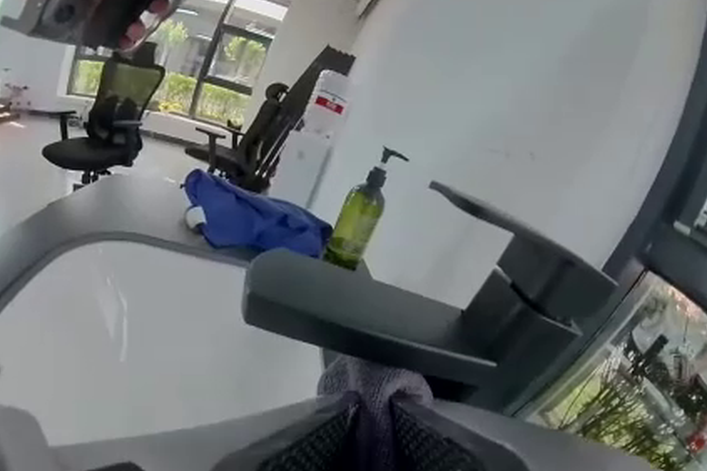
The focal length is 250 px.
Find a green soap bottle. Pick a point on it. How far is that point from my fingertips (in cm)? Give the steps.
Where the fingertips would meet: at (359, 390), depth ≈ 10.7 cm
Green soap bottle: at (360, 221), depth ≈ 37.1 cm
Ahead = object depth - fingertip depth = 37.1 - 10.7 = 26.4 cm
Right of the fingertips ≈ -1.5 cm
Down from the fingertips ≈ -12.9 cm
Total distance = sqrt(ahead^2 + right^2 + down^2) = sqrt(26.4^2 + (-1.5)^2 + (-12.9)^2) = 29.4 cm
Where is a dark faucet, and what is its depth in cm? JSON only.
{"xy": [366, 311], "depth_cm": 10.0}
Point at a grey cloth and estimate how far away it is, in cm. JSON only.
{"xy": [366, 461], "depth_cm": 9.7}
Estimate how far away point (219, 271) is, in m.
0.27
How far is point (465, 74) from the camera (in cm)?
46.3
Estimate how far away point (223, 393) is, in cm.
16.8
